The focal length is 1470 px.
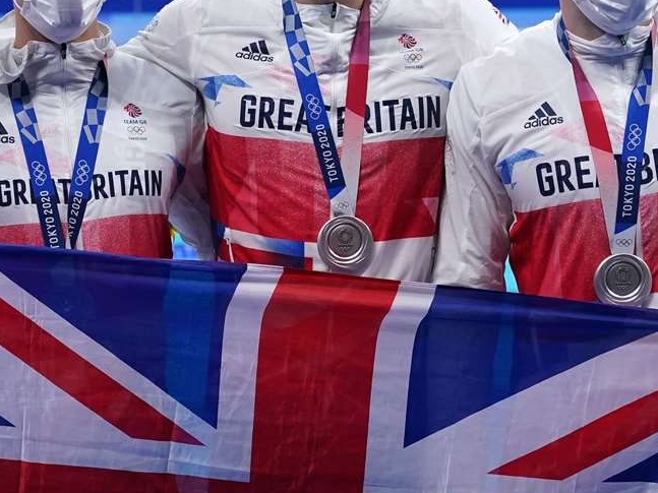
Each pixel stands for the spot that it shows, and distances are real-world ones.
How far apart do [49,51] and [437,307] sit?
3.07 feet

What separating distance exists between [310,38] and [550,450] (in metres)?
0.93

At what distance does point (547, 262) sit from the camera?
8.78 ft

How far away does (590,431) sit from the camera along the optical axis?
2556 mm

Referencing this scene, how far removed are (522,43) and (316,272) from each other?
1.93 ft

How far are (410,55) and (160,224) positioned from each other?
59cm

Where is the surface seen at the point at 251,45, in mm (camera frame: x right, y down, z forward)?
(-153, -397, 2897)

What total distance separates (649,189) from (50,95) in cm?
116

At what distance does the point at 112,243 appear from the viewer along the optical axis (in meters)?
2.80

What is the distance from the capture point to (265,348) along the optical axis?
2573mm

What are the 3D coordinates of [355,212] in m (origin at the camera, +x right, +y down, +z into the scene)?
(0.05, -0.06, 2.80)

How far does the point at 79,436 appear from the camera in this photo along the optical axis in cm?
258

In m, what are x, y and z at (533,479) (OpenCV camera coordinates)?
(0.35, 0.40, 2.55)

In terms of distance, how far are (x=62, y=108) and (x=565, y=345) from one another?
107 centimetres

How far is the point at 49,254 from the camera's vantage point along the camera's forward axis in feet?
8.52

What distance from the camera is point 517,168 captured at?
2638 millimetres

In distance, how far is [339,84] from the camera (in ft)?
9.38

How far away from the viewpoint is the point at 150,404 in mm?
2582
